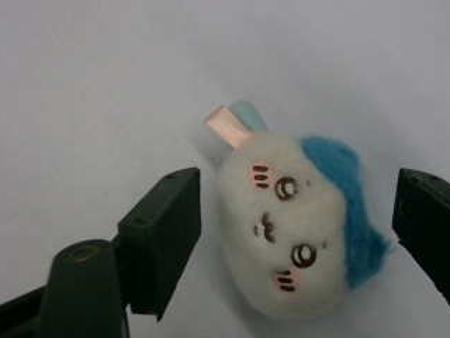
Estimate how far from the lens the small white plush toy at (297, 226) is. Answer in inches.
3.6 inches

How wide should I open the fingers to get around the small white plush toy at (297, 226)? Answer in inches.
2.0 inches

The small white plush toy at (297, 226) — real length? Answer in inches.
3.2 inches

